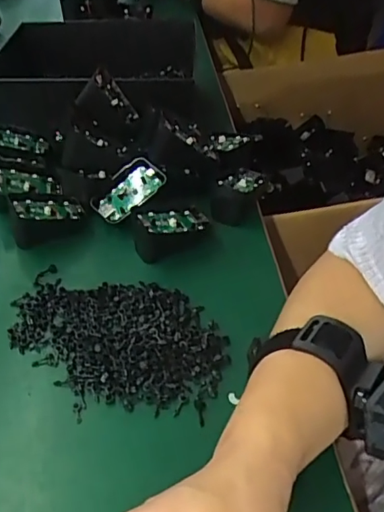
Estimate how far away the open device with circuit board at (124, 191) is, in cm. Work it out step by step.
Opposite edges: (153, 164), (102, 218)
True span: about 7.2 cm
Span in the image = sqrt((153 - 102)^2 + (218 - 164)^2) = 74 px
Focal length: about 520 px
Depth = focal length * true span / span in the image = 520 * 7.2 / 74 = 50.6 cm
